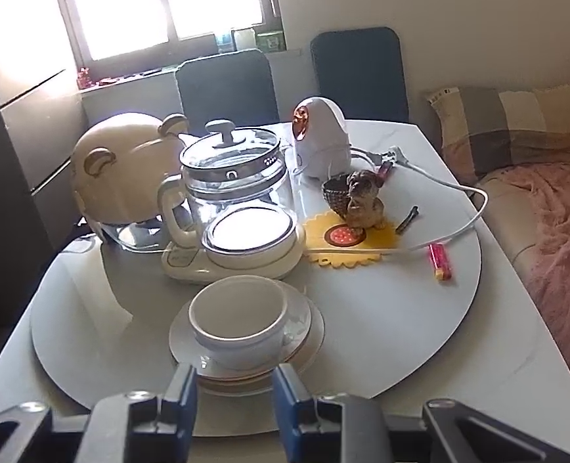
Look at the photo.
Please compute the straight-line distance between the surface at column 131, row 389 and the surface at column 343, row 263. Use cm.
37.4 cm.
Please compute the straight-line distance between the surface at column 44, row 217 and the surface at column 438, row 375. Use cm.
153.7 cm.
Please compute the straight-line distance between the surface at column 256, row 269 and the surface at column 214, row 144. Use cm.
19.5 cm.
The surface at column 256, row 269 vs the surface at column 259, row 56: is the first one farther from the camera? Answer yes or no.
No.
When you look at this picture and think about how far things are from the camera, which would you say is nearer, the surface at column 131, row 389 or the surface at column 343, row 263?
The surface at column 131, row 389.
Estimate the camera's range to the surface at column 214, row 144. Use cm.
70.1 cm.
